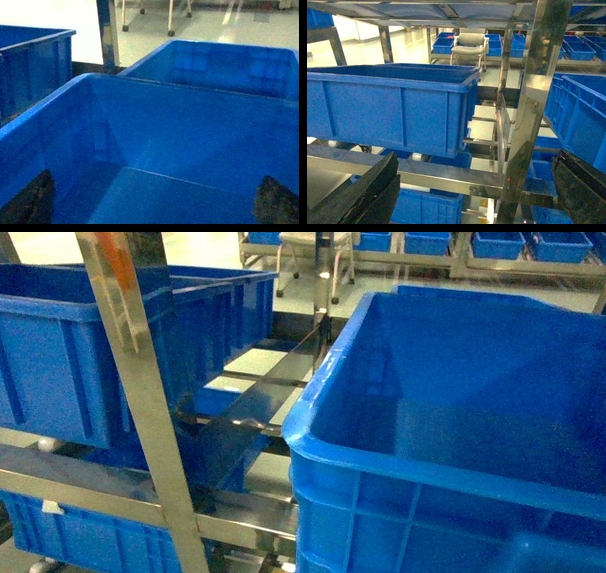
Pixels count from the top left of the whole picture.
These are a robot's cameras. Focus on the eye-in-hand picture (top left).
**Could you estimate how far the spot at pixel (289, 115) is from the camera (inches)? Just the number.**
16.3

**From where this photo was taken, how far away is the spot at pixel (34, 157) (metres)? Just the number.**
0.368

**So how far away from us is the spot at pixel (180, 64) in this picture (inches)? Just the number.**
34.4

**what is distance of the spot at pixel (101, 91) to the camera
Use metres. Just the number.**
0.480

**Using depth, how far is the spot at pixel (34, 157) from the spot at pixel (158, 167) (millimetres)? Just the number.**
213

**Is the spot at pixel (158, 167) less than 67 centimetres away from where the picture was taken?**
Yes

